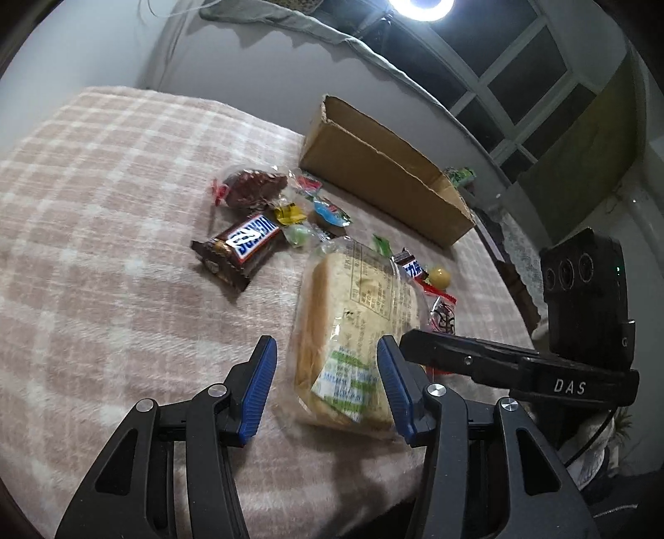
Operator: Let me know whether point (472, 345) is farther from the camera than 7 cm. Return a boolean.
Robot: true
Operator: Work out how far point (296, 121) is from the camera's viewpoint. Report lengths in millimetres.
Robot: Its depth is about 675 mm.
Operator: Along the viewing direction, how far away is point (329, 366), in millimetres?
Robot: Approximately 113 mm.
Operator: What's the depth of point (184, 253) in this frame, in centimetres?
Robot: Looks like 13.8 cm.
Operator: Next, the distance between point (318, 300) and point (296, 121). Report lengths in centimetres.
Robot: Approximately 73.3 cm.
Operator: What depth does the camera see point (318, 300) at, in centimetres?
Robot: 13.2 cm or so.
